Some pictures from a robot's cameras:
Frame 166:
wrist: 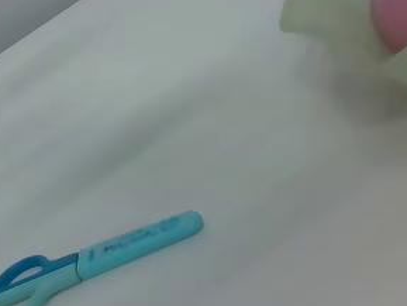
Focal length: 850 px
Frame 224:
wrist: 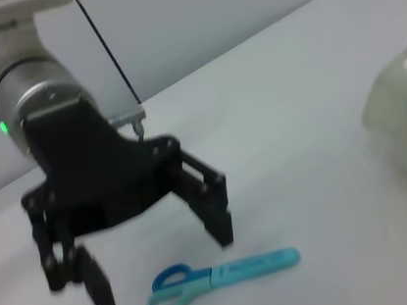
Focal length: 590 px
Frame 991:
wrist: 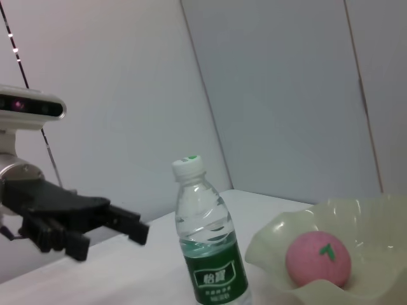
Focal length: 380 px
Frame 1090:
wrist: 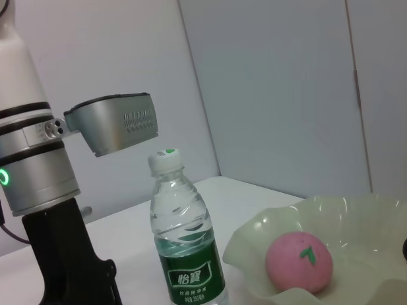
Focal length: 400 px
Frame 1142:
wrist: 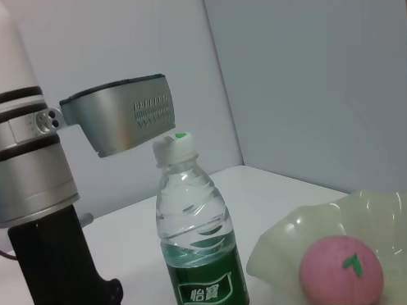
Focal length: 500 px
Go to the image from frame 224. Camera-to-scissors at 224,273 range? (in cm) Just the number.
45
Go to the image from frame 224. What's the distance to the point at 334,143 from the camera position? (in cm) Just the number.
53
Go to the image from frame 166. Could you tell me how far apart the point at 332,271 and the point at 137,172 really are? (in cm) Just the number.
17
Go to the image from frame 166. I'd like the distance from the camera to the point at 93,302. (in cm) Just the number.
42
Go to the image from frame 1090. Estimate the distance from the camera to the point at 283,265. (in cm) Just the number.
40
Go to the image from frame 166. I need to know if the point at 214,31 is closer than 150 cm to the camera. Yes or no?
Yes.
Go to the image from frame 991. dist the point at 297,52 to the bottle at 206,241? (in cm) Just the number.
36
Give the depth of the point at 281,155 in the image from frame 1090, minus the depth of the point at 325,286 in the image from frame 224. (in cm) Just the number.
28
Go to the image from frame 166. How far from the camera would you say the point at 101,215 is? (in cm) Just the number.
48
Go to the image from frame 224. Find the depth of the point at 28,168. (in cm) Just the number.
83
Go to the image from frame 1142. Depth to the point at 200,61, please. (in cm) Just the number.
86
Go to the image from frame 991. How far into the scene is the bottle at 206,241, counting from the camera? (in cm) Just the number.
39
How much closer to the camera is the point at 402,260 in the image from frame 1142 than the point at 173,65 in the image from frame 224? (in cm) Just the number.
41
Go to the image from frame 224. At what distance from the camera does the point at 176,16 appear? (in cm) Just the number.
84
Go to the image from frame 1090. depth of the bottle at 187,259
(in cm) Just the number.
38
